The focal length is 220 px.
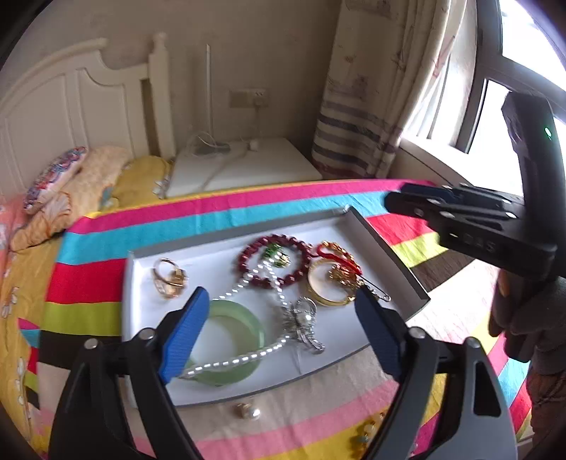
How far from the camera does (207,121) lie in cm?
77.7

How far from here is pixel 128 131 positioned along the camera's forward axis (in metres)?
0.694

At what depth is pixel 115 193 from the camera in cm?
60.6

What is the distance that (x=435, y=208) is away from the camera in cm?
11.9

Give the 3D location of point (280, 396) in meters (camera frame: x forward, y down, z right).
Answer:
(0.143, 0.134, -0.001)

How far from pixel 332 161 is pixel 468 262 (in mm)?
608

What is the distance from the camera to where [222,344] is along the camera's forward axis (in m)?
0.171

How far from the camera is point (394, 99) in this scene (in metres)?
0.490

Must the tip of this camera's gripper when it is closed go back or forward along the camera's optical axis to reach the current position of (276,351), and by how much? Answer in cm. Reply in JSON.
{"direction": "forward", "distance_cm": 4.2}

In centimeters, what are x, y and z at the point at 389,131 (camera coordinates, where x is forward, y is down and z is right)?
(52.5, -29.0, 30.8)

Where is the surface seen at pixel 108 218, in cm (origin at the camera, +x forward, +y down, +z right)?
(27.8, -2.3, -28.9)

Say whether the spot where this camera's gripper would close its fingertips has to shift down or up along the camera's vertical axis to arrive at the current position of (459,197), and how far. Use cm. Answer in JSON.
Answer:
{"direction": "up", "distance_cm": 6.7}

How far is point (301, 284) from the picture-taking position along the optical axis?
0.743ft

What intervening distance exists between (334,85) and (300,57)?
0.297 meters

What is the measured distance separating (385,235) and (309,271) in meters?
0.148

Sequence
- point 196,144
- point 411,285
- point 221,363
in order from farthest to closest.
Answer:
point 196,144 → point 411,285 → point 221,363

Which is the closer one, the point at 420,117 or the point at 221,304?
the point at 221,304

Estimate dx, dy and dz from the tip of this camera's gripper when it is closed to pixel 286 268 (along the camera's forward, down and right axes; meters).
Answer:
(0.111, 0.005, 0.005)

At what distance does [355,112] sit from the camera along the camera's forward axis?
662 mm

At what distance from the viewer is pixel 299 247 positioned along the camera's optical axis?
0.839ft

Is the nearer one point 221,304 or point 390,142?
point 221,304

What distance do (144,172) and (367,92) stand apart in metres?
0.869

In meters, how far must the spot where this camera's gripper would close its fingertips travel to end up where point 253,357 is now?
0.063

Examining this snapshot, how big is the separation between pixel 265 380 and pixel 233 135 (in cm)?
97.6

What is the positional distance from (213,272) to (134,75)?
0.901 meters

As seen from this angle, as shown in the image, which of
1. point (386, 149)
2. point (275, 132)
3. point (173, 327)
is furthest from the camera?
point (275, 132)

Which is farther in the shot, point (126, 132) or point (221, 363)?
point (126, 132)
